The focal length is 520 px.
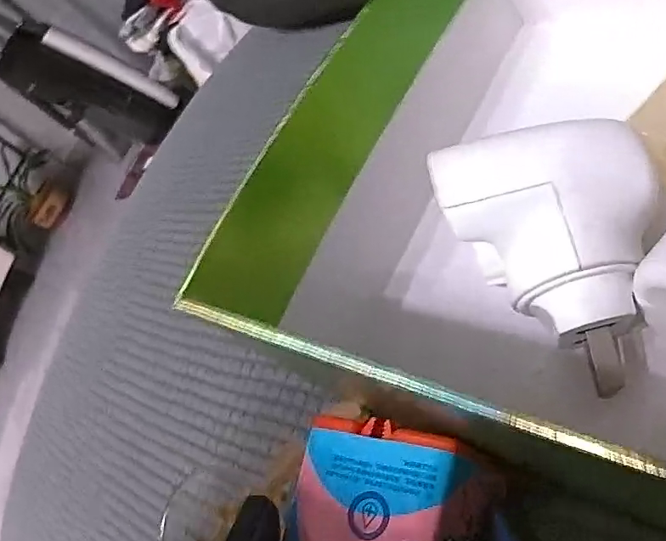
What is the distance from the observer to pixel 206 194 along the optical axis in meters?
0.30

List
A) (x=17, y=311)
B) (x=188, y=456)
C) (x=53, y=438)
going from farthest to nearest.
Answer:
(x=17, y=311) > (x=53, y=438) > (x=188, y=456)

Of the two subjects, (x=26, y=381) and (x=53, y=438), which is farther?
(x=26, y=381)

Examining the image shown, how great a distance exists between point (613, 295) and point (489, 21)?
0.483 feet

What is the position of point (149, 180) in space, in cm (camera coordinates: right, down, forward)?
(-13.5, -7.1, 37.1)

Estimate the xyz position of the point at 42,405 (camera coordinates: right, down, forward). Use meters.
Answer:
(-0.200, 0.081, 0.309)

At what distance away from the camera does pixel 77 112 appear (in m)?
1.10

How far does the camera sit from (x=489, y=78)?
0.20m

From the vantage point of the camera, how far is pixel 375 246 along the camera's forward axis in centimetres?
16.9

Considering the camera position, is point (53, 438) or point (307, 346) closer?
point (307, 346)

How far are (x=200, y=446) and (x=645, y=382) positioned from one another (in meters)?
0.16

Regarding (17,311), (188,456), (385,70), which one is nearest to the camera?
(385,70)

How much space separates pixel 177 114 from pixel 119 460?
1154mm

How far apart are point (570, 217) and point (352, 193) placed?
0.07m

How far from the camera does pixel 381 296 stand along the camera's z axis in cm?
17.3

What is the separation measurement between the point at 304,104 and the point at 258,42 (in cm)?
29.3

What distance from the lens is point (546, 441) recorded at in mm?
60

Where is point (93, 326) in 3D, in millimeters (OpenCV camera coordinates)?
(-152, 30, 308)

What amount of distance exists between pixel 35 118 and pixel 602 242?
7.863ft

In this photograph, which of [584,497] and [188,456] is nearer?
[584,497]

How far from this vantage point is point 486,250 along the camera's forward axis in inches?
4.65

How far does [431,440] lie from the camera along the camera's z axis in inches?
3.68

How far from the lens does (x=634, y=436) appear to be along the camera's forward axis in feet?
0.34
